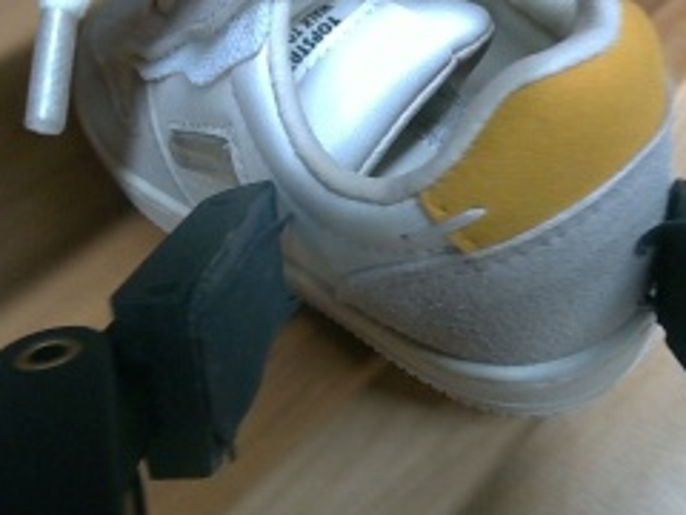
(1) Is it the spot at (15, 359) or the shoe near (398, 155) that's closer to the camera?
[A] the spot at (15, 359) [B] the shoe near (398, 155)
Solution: A
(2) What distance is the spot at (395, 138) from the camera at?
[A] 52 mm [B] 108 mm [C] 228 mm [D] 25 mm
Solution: B
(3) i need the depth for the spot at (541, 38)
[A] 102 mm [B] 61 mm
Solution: A
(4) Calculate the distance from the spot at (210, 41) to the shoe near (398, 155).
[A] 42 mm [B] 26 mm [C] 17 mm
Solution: A
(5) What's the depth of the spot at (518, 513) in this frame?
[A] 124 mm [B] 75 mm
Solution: A
